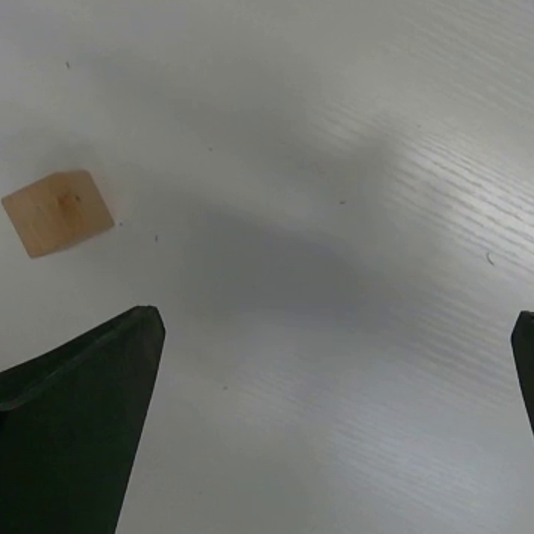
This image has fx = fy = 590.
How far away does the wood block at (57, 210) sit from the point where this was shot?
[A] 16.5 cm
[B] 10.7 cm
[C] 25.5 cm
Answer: [C]
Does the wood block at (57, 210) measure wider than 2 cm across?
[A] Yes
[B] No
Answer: [A]
